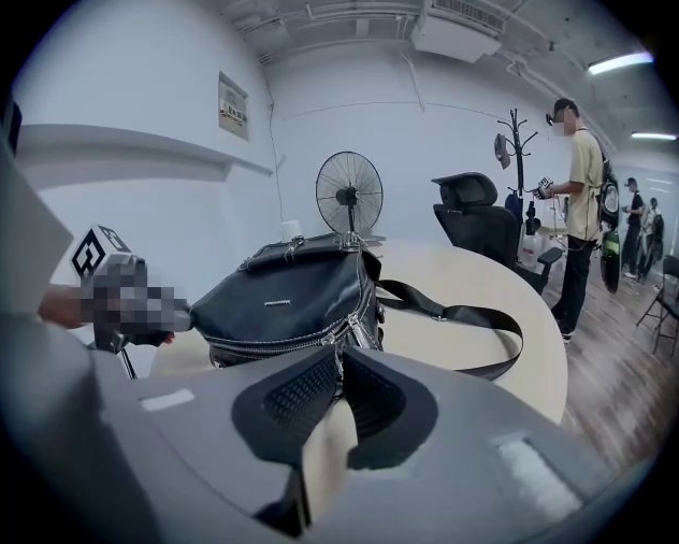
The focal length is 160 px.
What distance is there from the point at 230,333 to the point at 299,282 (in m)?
0.11

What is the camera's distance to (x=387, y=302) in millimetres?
305

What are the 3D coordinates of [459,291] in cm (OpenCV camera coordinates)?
(25.2, 4.3, 29.5)

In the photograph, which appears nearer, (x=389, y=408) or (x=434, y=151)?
(x=389, y=408)

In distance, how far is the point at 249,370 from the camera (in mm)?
63

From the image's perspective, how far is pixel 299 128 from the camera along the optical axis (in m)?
1.35

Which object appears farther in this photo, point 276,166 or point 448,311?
point 276,166

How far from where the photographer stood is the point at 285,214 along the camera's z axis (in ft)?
5.35

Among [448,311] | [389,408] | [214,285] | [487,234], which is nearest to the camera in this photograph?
[389,408]

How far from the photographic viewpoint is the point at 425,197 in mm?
1494

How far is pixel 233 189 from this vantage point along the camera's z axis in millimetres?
1054

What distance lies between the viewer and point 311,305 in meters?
0.17

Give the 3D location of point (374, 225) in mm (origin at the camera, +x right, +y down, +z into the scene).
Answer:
(362, -485, 1620)

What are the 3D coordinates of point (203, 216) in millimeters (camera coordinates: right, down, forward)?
(-860, -347, 816)

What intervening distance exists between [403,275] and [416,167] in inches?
63.67

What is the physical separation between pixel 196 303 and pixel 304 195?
162.7 cm

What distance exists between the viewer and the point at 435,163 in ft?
4.50

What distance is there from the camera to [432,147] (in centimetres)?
132.1

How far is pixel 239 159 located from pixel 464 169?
2207 millimetres

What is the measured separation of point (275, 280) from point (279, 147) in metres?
1.86

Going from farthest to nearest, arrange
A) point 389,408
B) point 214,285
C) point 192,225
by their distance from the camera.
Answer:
point 214,285 > point 192,225 > point 389,408

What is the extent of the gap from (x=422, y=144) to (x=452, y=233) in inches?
49.97

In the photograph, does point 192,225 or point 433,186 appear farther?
point 433,186
